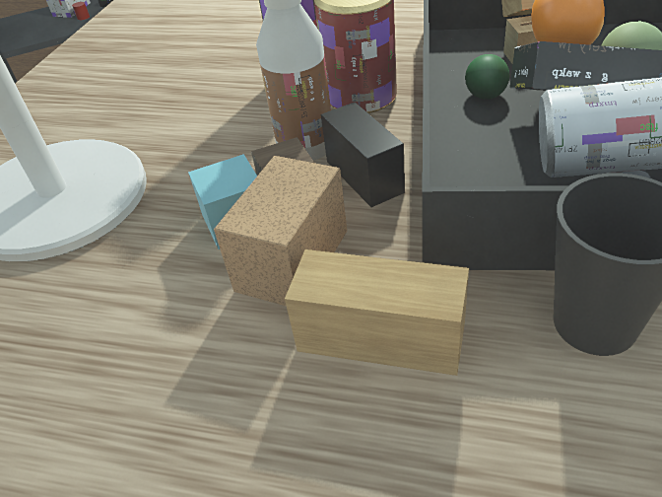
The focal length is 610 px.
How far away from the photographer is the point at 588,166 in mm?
441

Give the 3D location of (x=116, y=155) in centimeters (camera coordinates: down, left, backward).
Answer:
(-8.7, 20.0, -58.4)

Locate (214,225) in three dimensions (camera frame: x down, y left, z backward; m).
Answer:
(-0.018, 0.090, -0.480)

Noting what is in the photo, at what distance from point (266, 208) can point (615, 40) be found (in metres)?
0.39

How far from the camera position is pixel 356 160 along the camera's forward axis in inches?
19.73

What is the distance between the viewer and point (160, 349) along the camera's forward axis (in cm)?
43.0

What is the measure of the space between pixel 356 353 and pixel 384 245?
11.1cm

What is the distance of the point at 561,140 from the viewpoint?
1.414 feet

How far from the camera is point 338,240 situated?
48.2 centimetres

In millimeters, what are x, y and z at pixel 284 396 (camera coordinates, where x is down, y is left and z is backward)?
(94, 30, -391)

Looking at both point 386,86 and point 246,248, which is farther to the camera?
point 386,86

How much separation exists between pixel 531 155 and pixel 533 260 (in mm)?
140

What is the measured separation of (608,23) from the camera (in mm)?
701

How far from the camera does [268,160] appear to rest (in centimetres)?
50.7

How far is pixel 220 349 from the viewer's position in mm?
424

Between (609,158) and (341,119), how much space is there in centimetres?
21.6

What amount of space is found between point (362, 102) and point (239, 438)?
0.36m

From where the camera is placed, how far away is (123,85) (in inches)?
28.03

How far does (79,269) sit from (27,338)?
0.07 m
